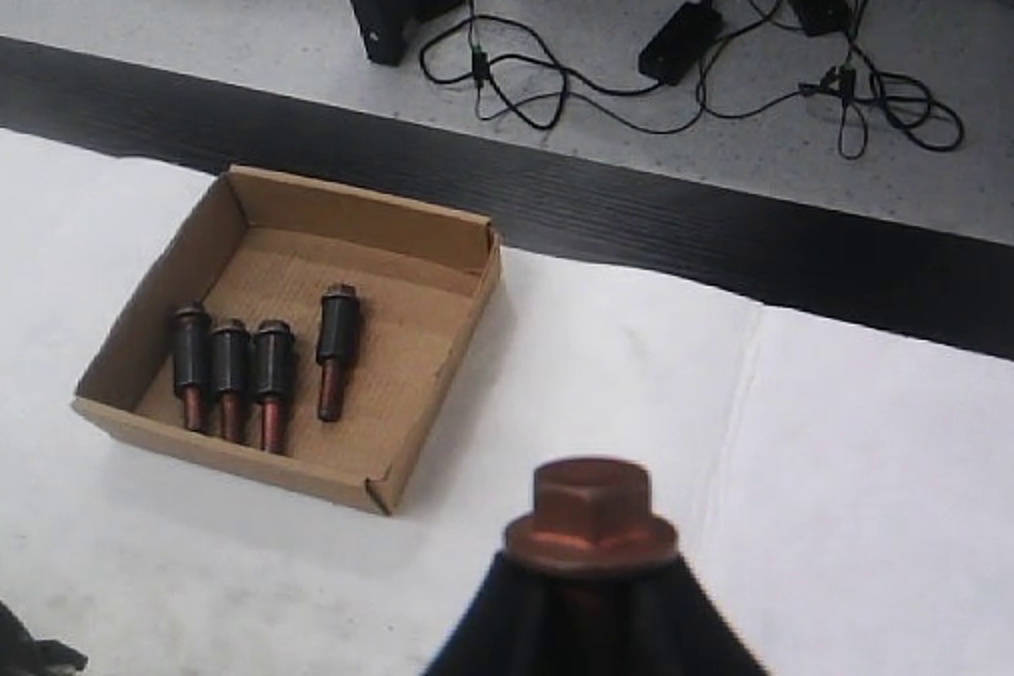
**The cardboard box — how wide is it in reality? Answer in inches. Leave out the unit.**
6.6

**Identify the one closer to the camera: the cardboard box or the copper bolt.**
copper bolt

**How far does the dark strip lie from the point of view of this shot? Answer in inches. Leave out the unit.**
20.8

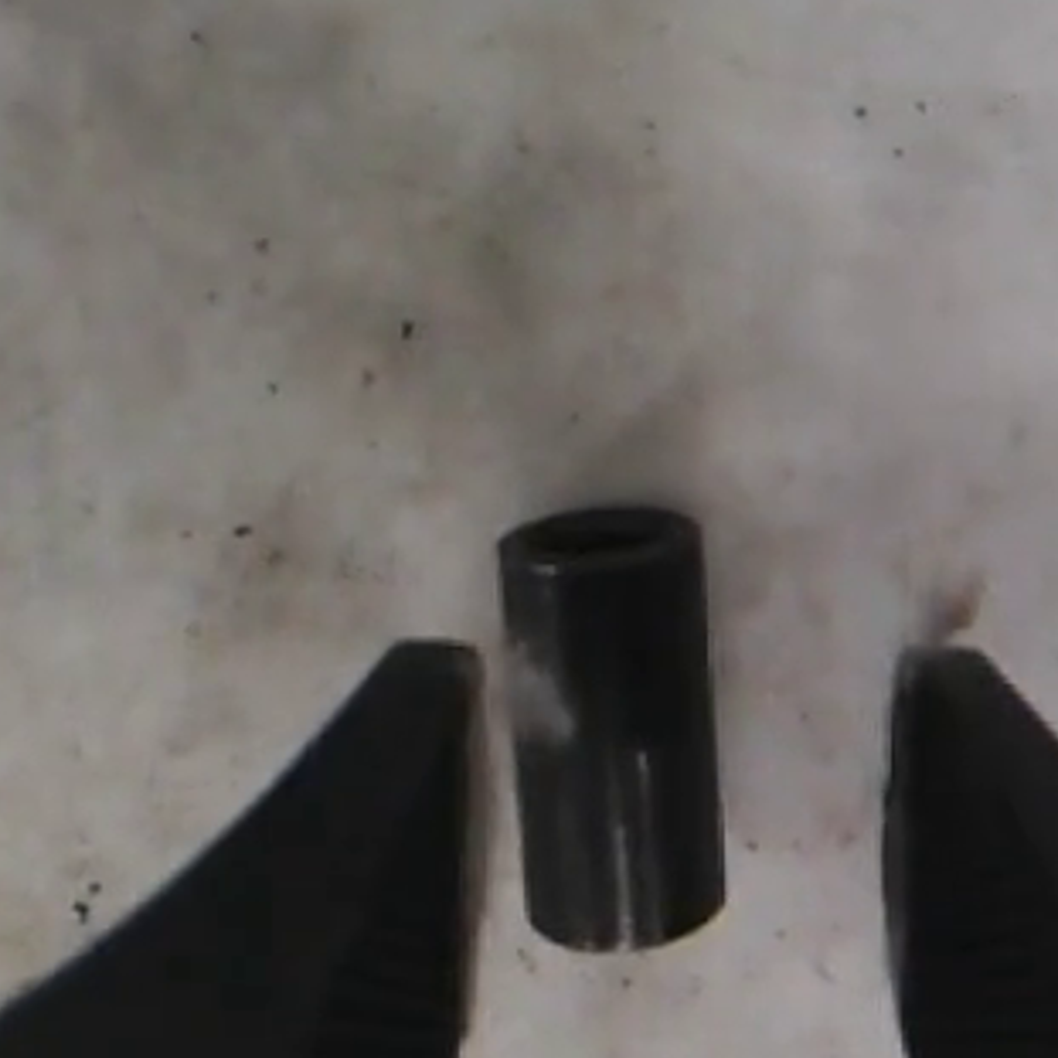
**The black sleeve — how wide is it in reality? Answer in inches. Leave out the unit.**
0.7

**How far does the black sleeve lie from the point of view of this shot? Answer in inches. Leave out the unit.**
5.6

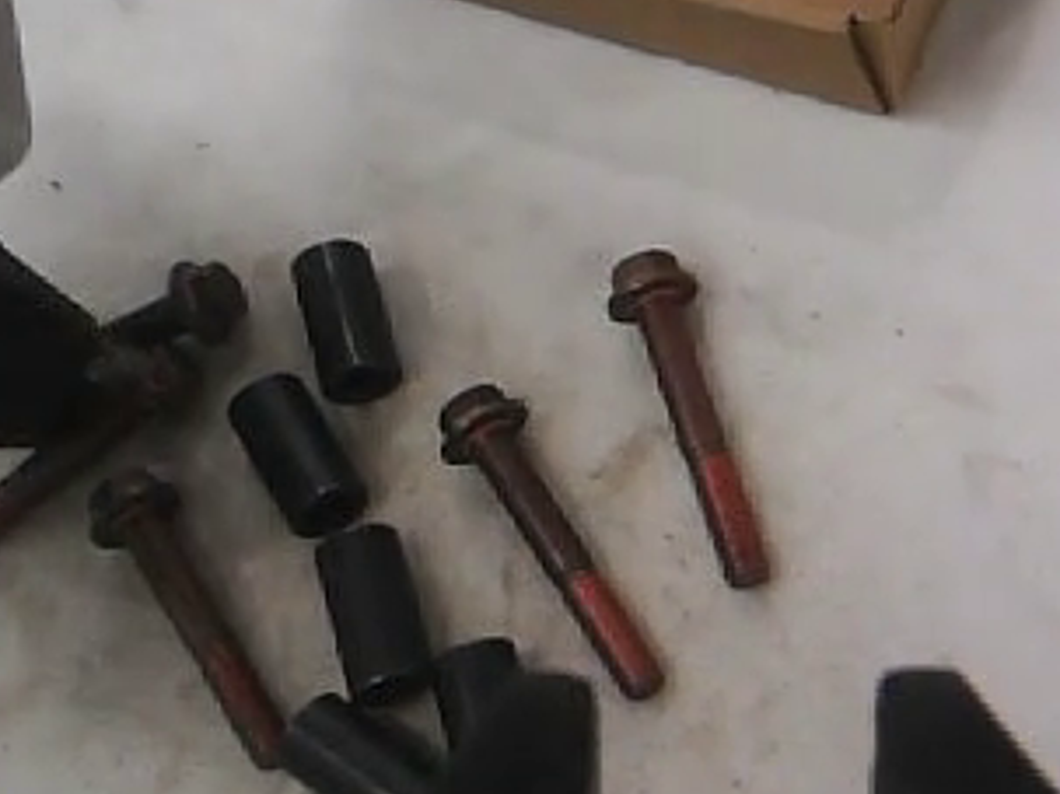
**The loose black sleeves — how wide is it in reality? Answer in inches. Leave out the unit.**
0.7

**How far does the loose black sleeves lie from the point of view of this shot? Answer in inches. Leave out the unit.**
14.9

